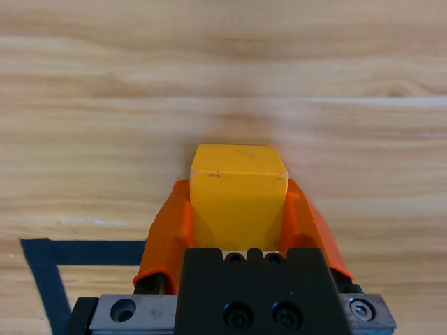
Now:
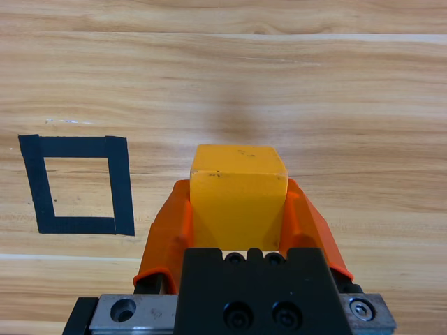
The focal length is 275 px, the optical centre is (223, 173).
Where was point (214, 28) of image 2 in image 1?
[322, 90]
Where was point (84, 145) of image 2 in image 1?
[115, 251]
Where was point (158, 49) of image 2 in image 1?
[230, 121]
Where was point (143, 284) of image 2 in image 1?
on the gripper
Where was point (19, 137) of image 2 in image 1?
[22, 241]
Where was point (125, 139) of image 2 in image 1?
hidden
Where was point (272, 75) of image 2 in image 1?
[407, 156]
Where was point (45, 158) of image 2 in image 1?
[60, 267]
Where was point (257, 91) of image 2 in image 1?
[379, 179]
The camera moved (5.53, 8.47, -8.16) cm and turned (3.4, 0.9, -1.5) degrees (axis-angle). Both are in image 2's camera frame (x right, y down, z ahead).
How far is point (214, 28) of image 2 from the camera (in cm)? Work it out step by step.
In image 1: (322, 90)
Lens distortion: small
With the camera's turn undone = (322, 90) rotated by (-3.4, -0.9, 1.5) degrees = (318, 110)
Shift in x = 318 - 214 = 104 px
Pixels from centre = 318 - 223 = 95 px
Depth = (focal length · move right - pixels from centre · move ahead) / shift = (275 · 5.53 - 95 · (-8.16)) / 104 = (1520.75 - (-775.2)) / 104 = 2295.95 / 104 = 22.1 cm
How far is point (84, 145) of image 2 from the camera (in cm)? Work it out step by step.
In image 1: (115, 251)
Lens distortion: small
With the camera's turn undone = (115, 251) rotated by (-3.4, -0.9, 1.5) degrees = (106, 267)
Shift in y = 267 - 145 = 122 px
Pixels from centre = 267 - 173 = 94 px
Depth = (focal length · move down - pixels from centre · move ahead) / shift = (275 · 8.47 - 94 · (-8.16)) / 122 = (2329.25 - (-767.04)) / 122 = 3096.29 / 122 = 25.4 cm
